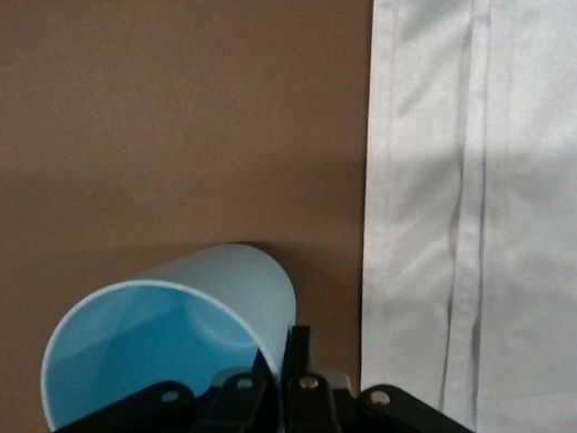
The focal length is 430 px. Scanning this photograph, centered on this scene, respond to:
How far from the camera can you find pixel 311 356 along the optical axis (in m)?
0.146

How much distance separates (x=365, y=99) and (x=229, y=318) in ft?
0.401

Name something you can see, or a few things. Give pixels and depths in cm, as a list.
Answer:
- cloth (520, 187): 19.2 cm
- blue cup (169, 357): 19.2 cm

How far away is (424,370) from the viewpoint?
0.210m

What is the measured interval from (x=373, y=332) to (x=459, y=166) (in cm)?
9.0

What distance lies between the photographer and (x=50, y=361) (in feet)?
0.434

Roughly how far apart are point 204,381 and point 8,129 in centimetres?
14.8

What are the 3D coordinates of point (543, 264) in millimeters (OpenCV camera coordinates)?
(122, 23, 197)

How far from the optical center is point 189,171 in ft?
0.667

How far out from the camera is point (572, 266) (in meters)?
0.197

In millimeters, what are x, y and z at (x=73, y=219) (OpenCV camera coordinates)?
(-103, 1, 210)

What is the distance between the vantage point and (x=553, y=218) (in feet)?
0.636

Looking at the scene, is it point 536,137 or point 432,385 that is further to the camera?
point 432,385

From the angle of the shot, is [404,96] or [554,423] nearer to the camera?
[404,96]

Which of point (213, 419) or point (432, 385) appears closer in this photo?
point (213, 419)

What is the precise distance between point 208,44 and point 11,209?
123 mm

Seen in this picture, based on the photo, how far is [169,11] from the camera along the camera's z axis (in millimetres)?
192

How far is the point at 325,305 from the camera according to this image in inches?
8.25
